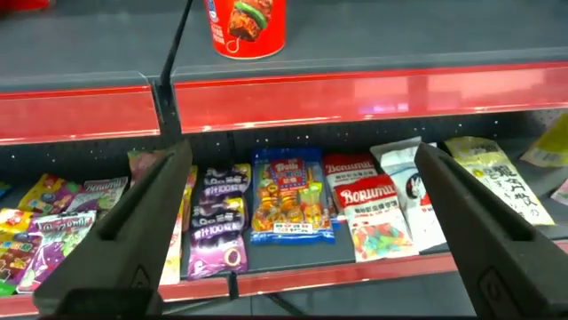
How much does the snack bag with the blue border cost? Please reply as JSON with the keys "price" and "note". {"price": null, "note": "The photo doesn't show what this bag costs, so I can't tell."}
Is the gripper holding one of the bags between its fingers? No, its fingers are open.
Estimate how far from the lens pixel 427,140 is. 748 mm
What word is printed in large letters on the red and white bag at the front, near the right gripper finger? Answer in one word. Botimi
